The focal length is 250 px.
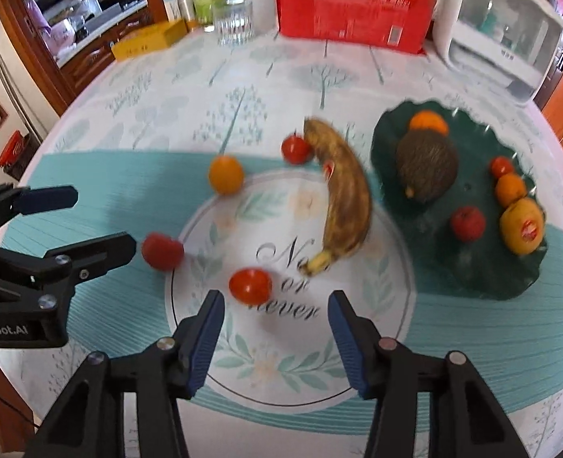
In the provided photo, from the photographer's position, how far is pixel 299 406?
14.6 centimetres

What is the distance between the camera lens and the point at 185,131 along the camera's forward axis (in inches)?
10.43

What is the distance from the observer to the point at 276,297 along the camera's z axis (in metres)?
0.182

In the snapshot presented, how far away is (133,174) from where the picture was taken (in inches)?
9.54

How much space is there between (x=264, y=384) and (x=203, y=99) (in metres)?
0.333

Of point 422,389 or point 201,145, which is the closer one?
point 422,389

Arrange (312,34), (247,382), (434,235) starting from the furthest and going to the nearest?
1. (312,34)
2. (434,235)
3. (247,382)

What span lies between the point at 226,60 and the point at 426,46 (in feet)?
1.471

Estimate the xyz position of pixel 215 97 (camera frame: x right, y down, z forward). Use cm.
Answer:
(-8.7, -17.5, 29.0)

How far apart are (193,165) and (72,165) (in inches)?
8.82

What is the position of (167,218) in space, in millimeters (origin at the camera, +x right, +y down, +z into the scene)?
(-107, -10, 215)

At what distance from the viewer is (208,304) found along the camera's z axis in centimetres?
10.5

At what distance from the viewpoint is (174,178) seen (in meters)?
0.234

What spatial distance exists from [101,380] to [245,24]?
21.07 inches

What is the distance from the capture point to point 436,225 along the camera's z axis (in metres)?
0.190

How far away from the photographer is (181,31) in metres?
0.419

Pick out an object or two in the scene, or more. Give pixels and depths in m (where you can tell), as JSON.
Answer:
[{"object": "tomato", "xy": [295, 149], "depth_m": 0.216}, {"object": "green leaf-shaped plate", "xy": [478, 272], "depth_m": 0.168}, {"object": "white appliance", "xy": [507, 28]}, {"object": "small orange fruit", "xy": [226, 175], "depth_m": 0.202}, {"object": "spotted banana", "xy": [342, 195], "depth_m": 0.182}]

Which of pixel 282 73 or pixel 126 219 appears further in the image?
pixel 282 73
